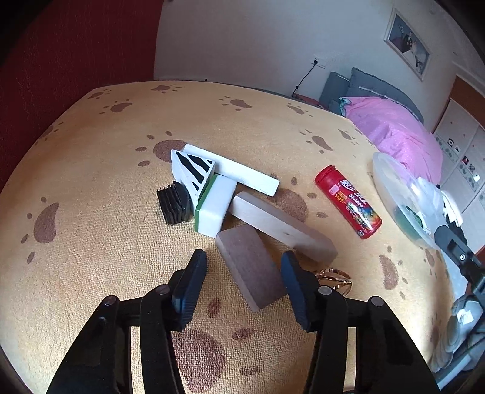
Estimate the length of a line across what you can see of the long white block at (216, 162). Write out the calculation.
Physical size: about 8.9 cm
Edge pixels: (183, 148), (277, 189)
Apparent size = sqrt((277 - 183)^2 + (189 - 148)^2) = 103 px
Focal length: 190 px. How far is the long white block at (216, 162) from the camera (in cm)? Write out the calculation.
Depth = focal length * physical size / apparent size = 190 * 8.9 / 103 = 16.4 cm
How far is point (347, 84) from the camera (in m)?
1.255
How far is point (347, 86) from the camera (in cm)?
126.3
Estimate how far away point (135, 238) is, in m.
0.119
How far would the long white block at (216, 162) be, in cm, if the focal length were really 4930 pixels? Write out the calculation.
Depth = focal length * physical size / apparent size = 4930 * 8.9 / 103 = 426.0 cm
